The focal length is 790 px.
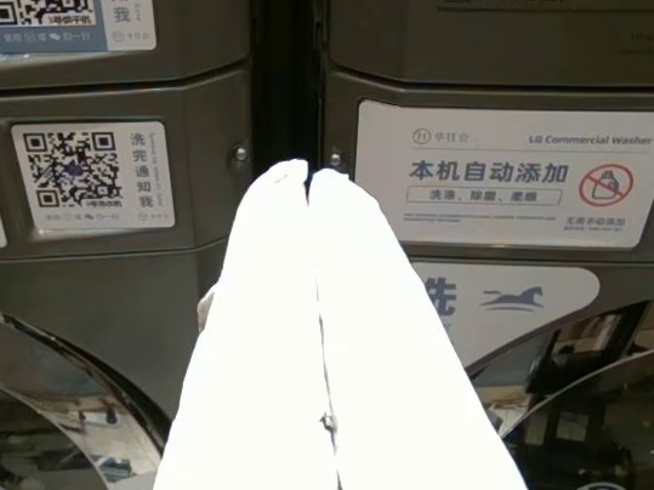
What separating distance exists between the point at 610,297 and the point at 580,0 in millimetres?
240

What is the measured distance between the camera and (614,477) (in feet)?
2.580

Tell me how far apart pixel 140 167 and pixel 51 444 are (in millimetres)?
328

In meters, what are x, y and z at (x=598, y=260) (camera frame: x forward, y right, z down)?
(0.596, 0.189, 0.011)

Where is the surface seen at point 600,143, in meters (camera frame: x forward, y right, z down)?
(0.533, 0.170, -0.064)

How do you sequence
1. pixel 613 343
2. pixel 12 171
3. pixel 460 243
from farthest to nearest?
pixel 613 343, pixel 460 243, pixel 12 171

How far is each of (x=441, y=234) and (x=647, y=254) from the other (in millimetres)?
145

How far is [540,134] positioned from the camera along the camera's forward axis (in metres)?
0.528

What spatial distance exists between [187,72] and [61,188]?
12.7 cm

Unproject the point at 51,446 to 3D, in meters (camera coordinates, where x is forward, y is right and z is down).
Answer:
(0.721, -0.259, 0.189)

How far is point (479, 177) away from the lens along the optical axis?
0.549 metres

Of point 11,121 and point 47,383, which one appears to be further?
point 47,383

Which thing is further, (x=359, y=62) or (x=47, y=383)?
(x=47, y=383)

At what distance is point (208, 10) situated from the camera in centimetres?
48.2

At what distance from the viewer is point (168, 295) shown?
0.616 metres

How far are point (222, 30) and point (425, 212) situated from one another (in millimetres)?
187

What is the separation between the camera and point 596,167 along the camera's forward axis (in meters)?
0.545

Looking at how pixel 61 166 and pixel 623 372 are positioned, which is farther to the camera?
pixel 623 372

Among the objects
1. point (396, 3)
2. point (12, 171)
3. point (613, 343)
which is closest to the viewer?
point (396, 3)

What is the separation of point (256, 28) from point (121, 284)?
0.721 feet

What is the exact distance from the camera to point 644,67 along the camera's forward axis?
498 mm

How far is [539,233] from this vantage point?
58.0cm

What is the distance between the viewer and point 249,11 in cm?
50.6
